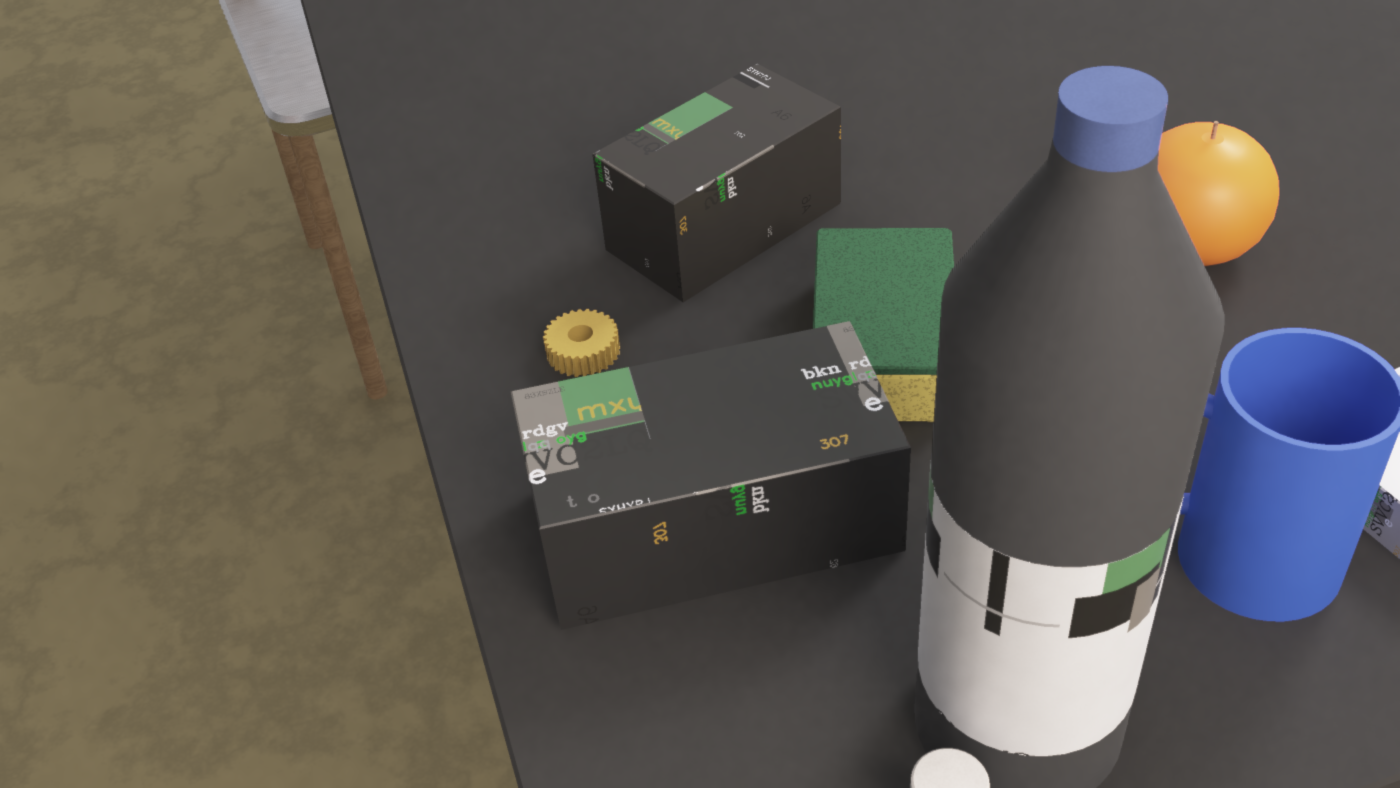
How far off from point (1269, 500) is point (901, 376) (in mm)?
195

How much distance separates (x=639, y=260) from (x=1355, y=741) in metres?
0.452

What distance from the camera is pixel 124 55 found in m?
2.756

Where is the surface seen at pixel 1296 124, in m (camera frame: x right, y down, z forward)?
(0.379, -0.171, 0.927)

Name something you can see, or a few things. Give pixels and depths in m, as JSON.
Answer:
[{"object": "box", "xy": [719, 180], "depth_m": 0.807}, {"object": "gear", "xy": [581, 342], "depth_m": 0.800}]

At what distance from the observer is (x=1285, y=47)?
3.256 feet

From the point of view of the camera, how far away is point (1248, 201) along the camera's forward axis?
783mm

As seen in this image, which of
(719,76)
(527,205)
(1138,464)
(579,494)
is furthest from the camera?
(719,76)

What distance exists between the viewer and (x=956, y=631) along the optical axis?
1.776 ft

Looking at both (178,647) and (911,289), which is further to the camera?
(178,647)

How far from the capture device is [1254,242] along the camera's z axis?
0.805 meters

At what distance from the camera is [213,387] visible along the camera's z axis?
206.4cm

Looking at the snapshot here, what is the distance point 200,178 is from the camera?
244.3cm

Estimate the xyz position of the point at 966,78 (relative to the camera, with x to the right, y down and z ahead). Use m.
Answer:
(0.181, -0.214, 0.990)

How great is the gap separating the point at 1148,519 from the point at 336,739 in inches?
51.94

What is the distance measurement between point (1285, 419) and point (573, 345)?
36.4 centimetres

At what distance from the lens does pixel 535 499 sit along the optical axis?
25.12 inches

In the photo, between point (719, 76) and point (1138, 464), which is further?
point (719, 76)
